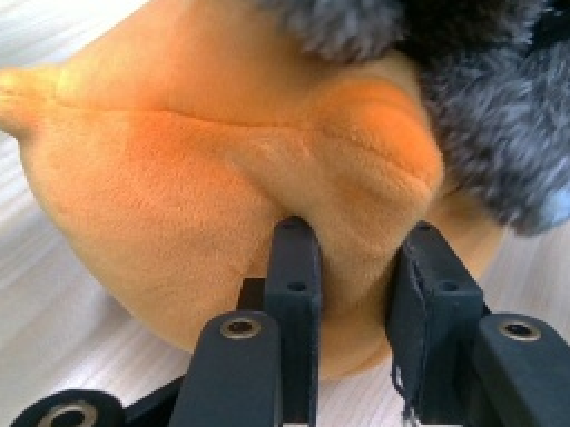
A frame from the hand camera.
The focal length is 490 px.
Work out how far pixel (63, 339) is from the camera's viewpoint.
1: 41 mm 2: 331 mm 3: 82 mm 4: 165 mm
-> 4: 165 mm
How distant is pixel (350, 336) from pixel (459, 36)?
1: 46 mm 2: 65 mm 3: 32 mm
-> 2: 65 mm
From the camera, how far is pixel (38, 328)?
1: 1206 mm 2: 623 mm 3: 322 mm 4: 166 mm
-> 4: 166 mm
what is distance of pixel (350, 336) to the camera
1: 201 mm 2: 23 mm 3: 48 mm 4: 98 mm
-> 4: 98 mm
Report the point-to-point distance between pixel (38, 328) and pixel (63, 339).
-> 9 mm
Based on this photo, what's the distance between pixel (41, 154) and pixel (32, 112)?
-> 9 mm
